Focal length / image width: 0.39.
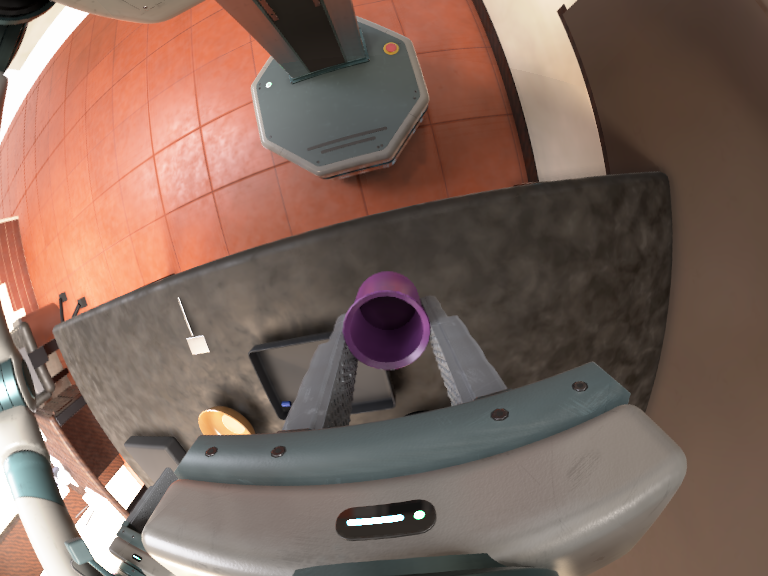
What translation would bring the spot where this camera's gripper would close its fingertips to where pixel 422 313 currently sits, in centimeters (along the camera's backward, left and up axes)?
(5.1, -1.7, 0.9)

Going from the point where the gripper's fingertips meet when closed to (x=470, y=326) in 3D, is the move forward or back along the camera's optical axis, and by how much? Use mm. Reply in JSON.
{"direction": "forward", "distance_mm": 242}

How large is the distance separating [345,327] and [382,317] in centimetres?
5.2

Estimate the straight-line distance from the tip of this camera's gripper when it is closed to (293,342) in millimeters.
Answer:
280

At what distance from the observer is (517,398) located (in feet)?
0.23

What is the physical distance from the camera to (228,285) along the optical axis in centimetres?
44.6

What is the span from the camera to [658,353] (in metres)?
0.46

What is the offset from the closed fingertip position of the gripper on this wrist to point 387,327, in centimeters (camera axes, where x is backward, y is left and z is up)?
(-0.2, 0.1, -0.5)

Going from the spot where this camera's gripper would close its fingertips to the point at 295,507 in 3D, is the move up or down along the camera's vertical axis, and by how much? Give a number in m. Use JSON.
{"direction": "down", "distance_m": 0.023}

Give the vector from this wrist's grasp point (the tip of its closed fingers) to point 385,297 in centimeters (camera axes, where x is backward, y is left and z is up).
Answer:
(0.4, 0.3, 1.7)

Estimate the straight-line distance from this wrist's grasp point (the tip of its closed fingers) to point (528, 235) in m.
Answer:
0.31

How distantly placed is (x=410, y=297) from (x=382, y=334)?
2.28 inches

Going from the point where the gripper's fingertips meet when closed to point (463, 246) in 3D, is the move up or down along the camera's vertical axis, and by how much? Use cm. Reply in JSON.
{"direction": "up", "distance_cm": 8.3}

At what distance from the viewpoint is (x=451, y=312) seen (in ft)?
1.46

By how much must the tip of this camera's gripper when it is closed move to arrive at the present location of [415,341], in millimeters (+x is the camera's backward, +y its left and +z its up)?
(35, -15, -9)

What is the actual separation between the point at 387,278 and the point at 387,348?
4.4 cm

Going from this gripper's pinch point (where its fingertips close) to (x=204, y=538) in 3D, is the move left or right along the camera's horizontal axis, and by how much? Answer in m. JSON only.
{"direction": "left", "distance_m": 0.042}

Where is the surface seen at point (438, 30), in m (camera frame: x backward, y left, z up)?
(-0.873, -0.223, 1.052)

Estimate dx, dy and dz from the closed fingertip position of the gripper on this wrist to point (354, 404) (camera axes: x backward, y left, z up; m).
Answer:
(-0.283, 0.056, -0.181)

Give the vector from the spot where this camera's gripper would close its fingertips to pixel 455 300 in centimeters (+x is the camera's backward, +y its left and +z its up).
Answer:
(-23.1, -10.4, 0.4)
